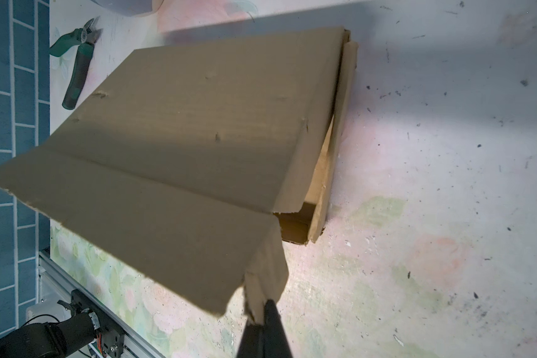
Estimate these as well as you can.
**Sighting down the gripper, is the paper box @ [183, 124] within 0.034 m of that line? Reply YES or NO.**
NO

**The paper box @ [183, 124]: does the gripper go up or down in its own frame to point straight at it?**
up

